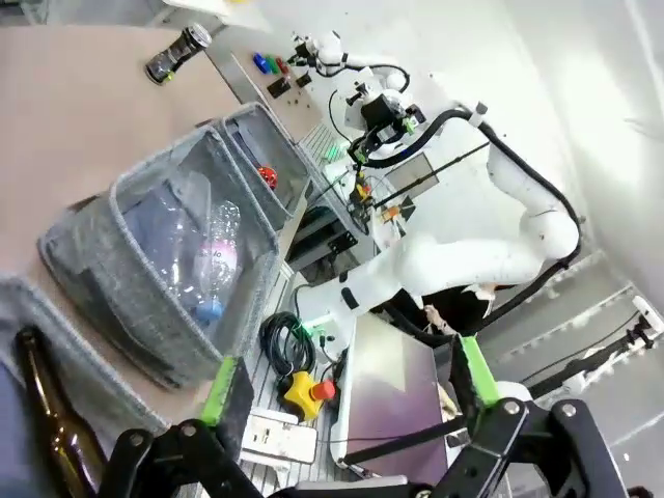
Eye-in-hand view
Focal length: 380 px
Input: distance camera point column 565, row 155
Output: 316.2 centimetres
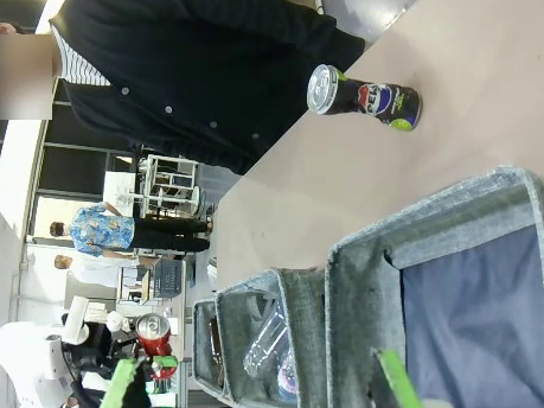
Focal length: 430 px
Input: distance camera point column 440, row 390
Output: 39.3 centimetres
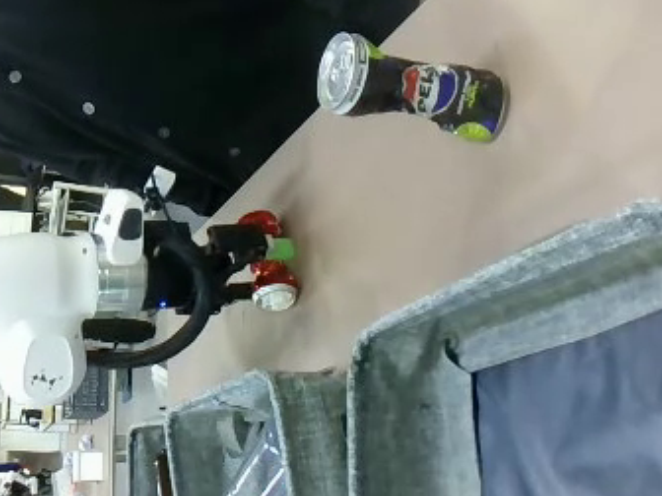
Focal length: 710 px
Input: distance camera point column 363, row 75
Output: 45.2 centimetres
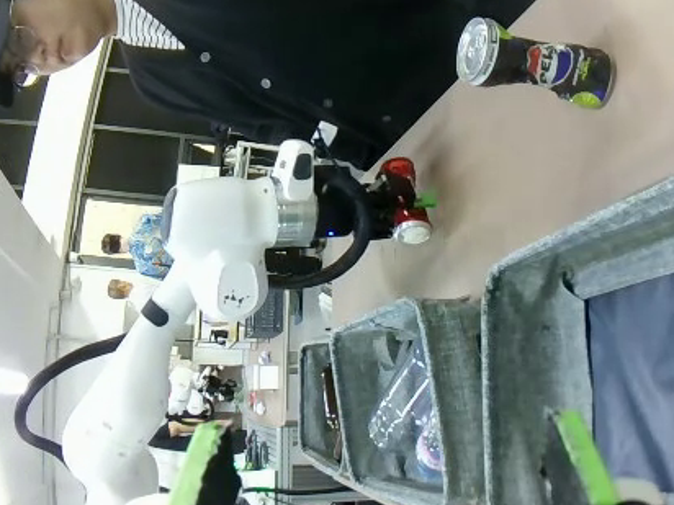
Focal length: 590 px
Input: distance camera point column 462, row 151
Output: 73.6 centimetres
